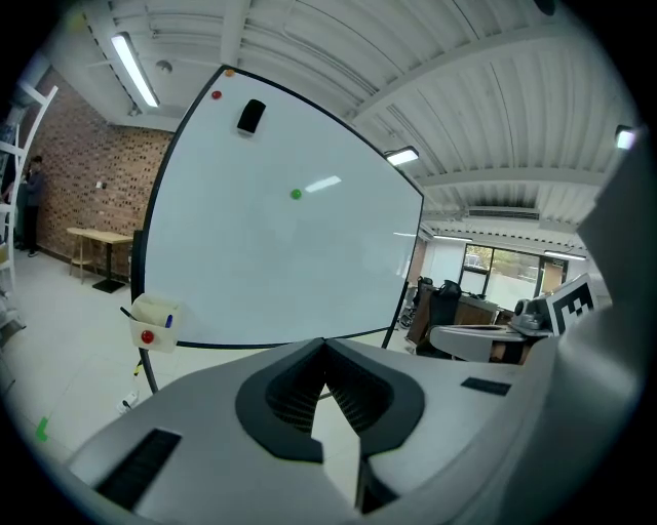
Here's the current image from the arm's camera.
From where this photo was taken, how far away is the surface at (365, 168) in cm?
Somewhere near 61.6 centimetres.
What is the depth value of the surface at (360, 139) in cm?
It's about 57.6 centimetres away.
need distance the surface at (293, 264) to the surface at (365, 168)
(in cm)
My estimate is 51.8 centimetres.
